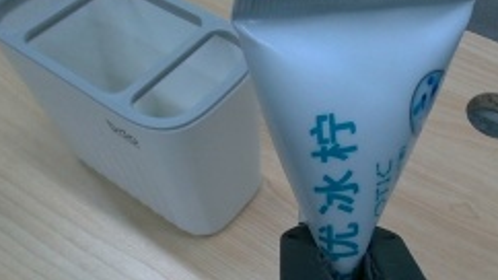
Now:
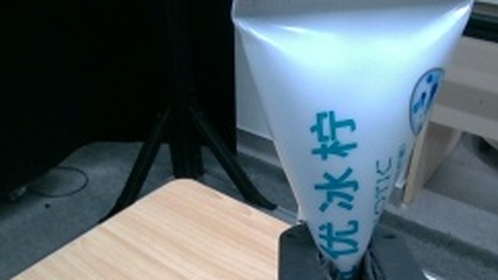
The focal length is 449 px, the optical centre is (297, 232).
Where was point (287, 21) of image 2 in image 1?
moved
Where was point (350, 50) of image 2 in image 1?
moved
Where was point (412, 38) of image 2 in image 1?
moved
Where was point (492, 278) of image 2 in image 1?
hidden
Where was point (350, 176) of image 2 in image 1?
moved
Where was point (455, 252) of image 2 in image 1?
hidden
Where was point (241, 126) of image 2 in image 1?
out of view
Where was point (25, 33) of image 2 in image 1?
out of view
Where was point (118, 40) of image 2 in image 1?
out of view
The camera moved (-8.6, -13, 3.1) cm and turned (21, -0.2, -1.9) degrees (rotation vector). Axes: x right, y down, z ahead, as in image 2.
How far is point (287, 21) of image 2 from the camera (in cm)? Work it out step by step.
Match in image 1: it moved, so can't triangulate
Estimated depth ≈ 6.8 cm
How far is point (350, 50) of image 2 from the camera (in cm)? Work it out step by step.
Match in image 1: it moved, so can't triangulate
Estimated depth ≈ 6.9 cm
